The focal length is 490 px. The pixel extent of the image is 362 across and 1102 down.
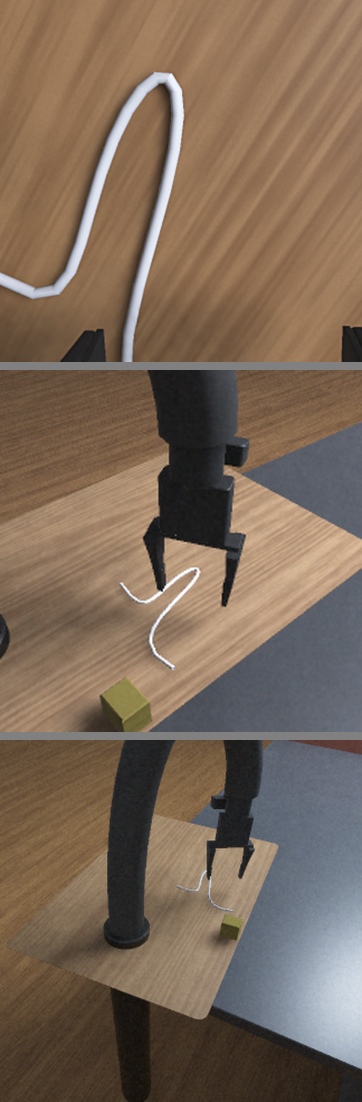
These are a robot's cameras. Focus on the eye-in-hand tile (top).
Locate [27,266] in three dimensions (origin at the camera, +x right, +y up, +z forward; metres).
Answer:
(-0.054, -0.031, 0.178)

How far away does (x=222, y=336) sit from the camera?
0.576 ft

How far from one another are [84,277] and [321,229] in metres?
0.084

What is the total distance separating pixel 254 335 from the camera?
17.4 centimetres

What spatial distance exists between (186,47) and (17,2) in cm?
5.5

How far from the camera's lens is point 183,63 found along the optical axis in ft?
0.513

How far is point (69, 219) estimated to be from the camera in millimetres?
172

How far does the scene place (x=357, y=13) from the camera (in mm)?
147

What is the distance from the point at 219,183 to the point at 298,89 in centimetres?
4.0

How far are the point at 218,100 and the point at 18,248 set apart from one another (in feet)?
0.288

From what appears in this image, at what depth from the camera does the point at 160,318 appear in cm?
17.7

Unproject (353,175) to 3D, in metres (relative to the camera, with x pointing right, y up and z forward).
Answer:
(0.057, 0.002, 0.158)

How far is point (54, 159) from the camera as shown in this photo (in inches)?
6.61

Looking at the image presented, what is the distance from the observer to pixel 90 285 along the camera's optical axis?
0.580 ft

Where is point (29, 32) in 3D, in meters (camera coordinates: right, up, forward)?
(-0.048, 0.047, 0.160)

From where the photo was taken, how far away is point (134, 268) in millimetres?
174
